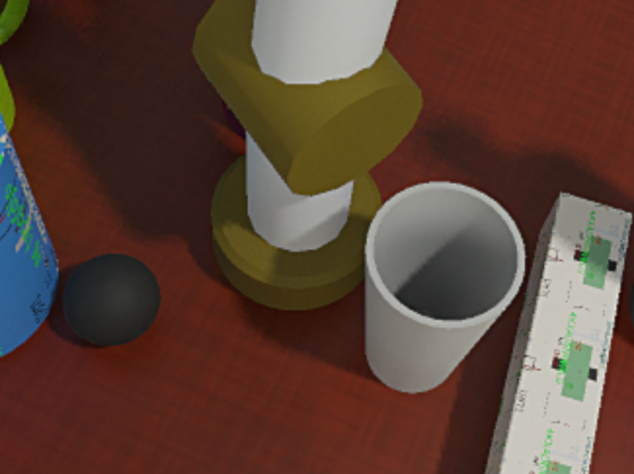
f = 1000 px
What's the depth of the cup at (437, 277) in this frame?
A. 484 mm
B. 696 mm
A.
What's the depth of the ball at (112, 299) in this frame?
A. 103 mm
B. 220 mm
C. 469 mm
D. 998 mm
C.
What's the depth of the point at (410, 4) in this frame?
A. 296 mm
B. 607 mm
B.
